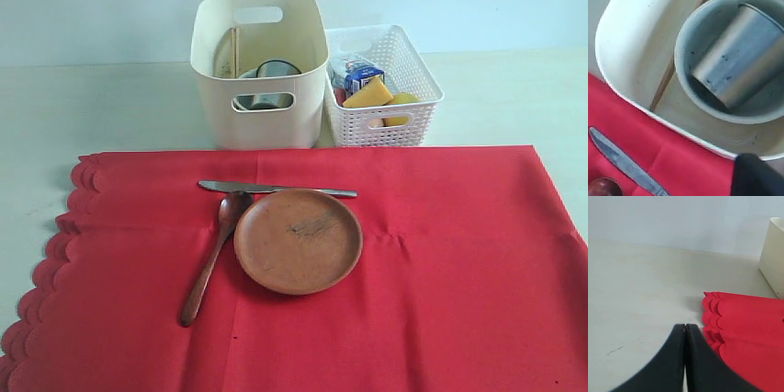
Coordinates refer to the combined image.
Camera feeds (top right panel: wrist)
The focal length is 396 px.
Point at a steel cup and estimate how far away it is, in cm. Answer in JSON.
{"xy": [743, 55], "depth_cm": 34.8}
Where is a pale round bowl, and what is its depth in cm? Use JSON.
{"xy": [686, 58], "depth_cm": 39.0}
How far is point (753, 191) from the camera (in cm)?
10.1
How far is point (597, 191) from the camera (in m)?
0.40
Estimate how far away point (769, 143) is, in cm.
38.9
